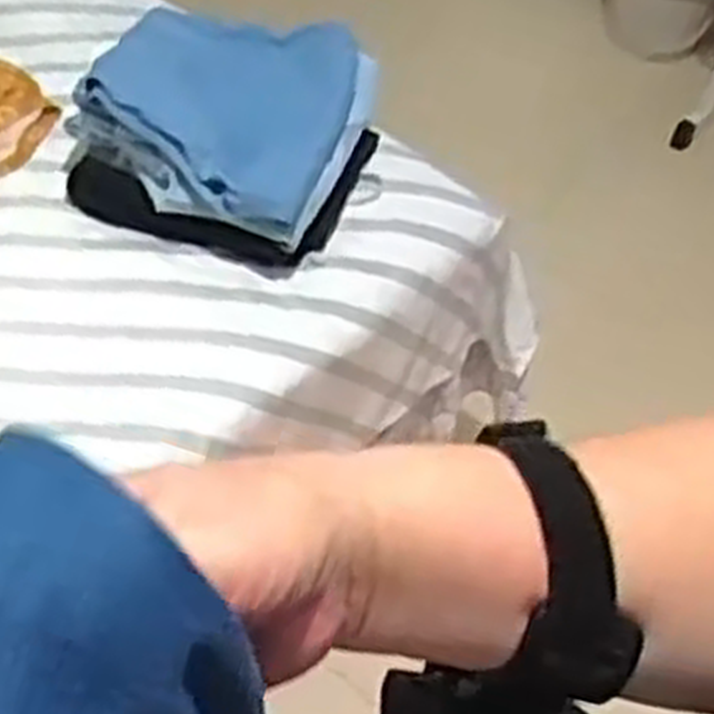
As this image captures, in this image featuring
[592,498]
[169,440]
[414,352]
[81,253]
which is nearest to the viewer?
[592,498]

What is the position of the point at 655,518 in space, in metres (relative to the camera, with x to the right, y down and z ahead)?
(0.086, 0.047, 0.370)

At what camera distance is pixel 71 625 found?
0.27 metres

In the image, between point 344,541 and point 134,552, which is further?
point 344,541

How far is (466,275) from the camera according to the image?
4.626ft

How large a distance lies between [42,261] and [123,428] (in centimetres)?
21.1

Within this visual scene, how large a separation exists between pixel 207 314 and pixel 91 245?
14.5 cm

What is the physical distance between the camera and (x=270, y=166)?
122.3 centimetres

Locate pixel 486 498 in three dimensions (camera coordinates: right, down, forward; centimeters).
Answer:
(3.6, 4.0, 35.6)

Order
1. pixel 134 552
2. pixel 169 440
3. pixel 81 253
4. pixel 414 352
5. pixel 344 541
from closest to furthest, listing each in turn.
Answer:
pixel 134 552
pixel 344 541
pixel 169 440
pixel 81 253
pixel 414 352

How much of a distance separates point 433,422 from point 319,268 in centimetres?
41.2

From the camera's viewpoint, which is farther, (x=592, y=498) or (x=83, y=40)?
(x=83, y=40)

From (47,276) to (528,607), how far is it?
0.94 meters

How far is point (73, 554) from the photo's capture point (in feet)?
0.89

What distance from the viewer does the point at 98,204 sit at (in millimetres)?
1289

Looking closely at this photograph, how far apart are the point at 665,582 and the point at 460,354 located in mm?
1129

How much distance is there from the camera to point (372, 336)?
1.29 meters

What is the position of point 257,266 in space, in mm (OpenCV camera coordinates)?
(-102, -91, 1268)

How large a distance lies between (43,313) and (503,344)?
1.925 ft

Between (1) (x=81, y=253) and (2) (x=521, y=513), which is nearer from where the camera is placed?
(2) (x=521, y=513)

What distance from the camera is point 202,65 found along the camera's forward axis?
51.15 inches

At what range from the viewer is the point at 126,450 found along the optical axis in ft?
3.66

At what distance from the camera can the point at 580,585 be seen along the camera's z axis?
0.36m
